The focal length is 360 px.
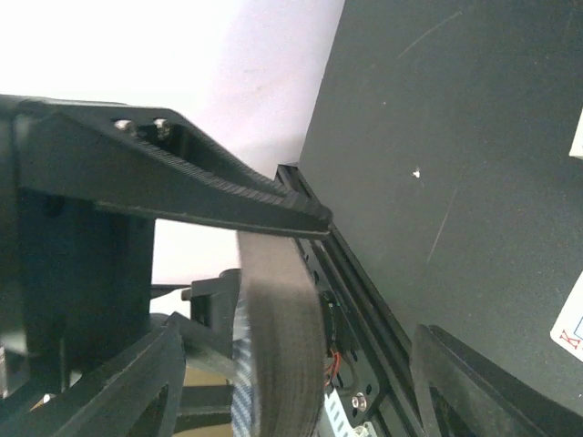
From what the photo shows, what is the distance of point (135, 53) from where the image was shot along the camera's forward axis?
0.473 metres

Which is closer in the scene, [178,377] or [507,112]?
[178,377]

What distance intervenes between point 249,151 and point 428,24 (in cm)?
35.8

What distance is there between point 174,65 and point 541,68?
1.444ft

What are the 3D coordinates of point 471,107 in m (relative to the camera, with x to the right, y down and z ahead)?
(0.125, -0.076, 0.241)

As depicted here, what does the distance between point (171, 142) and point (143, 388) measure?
8.3cm

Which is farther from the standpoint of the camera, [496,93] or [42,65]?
[42,65]

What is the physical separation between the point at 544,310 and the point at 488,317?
3.5 cm

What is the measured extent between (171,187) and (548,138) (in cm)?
20.1

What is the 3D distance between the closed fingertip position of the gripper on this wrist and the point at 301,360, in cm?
2.2

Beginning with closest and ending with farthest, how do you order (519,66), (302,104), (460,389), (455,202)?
(460,389), (519,66), (455,202), (302,104)

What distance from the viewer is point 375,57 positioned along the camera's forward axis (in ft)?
1.172

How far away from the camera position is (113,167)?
8.6cm

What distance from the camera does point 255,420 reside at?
7.5 centimetres

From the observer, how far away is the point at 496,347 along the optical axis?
210mm

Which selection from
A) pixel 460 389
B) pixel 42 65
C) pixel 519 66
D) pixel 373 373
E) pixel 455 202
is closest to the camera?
pixel 460 389

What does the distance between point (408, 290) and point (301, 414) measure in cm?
23.2

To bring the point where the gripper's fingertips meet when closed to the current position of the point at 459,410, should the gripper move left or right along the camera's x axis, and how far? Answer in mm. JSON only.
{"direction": "right", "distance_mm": 31}

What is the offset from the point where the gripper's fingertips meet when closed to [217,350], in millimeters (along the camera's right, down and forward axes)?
(-31, 19, 46)

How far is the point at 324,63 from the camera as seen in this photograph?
53.9 centimetres

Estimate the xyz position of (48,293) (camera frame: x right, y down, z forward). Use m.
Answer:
(-0.070, 0.022, 0.103)

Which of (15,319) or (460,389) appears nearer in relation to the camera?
(460,389)

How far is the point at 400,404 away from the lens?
0.284m

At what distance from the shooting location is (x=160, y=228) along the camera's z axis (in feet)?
2.082

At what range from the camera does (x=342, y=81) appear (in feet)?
1.387

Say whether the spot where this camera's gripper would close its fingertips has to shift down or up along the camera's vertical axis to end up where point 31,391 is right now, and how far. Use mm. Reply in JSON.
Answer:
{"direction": "down", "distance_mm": 25}

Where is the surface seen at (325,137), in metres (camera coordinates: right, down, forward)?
(0.048, -0.106, 0.456)
